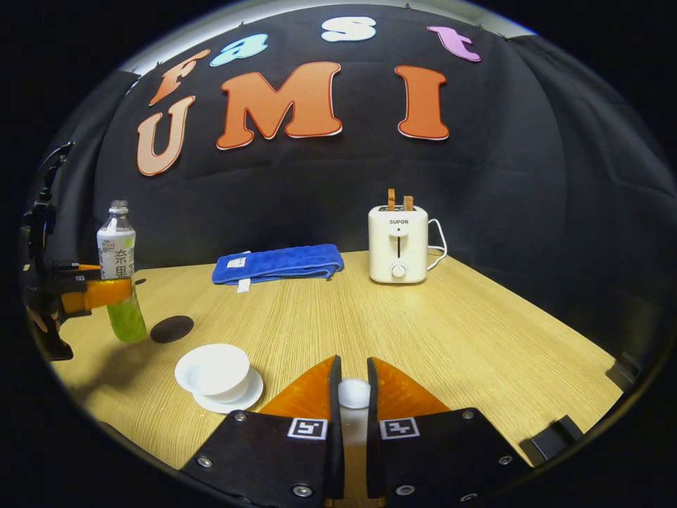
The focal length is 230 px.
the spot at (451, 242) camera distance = 27.7 inches
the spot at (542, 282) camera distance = 20.7 inches
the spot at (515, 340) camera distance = 8.4 inches
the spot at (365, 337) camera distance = 11.4 inches
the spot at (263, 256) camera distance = 25.1 inches
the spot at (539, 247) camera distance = 20.4 inches
